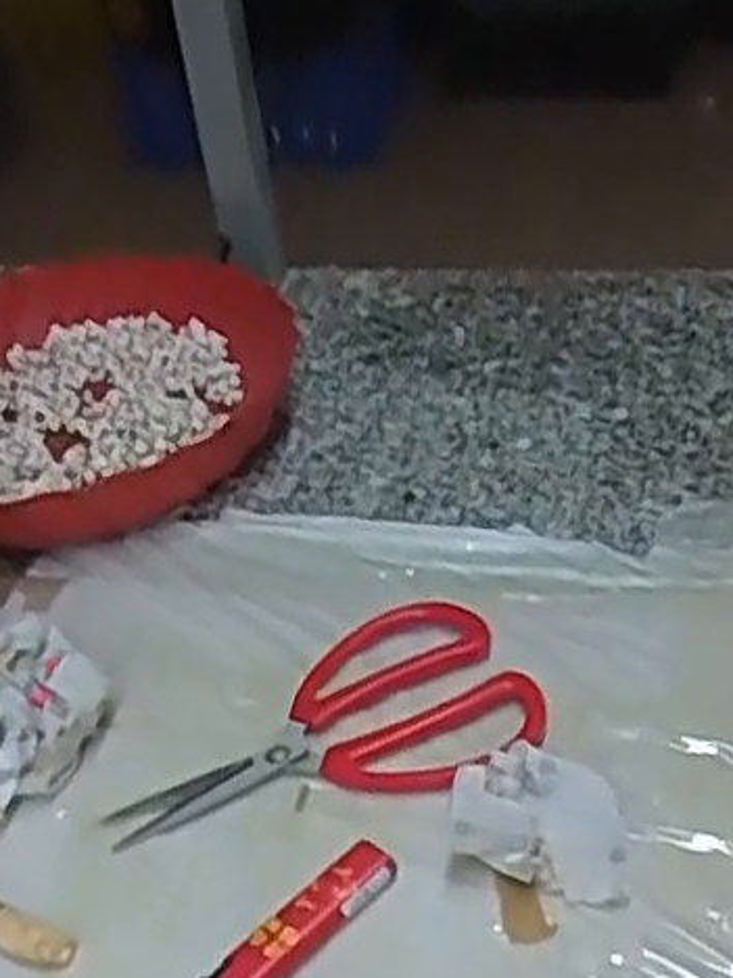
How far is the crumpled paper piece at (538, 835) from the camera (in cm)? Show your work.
Edge pixels: (452, 786), (625, 856)
Physical size: about 6.3 cm
Size in pixels = sqrt((625 - 452)^2 + (856 - 786)^2) = 187 px
Focal length: about 1350 px
Depth = focal length * physical size / size in pixels = 1350 * 6.3 / 187 = 45.5 cm
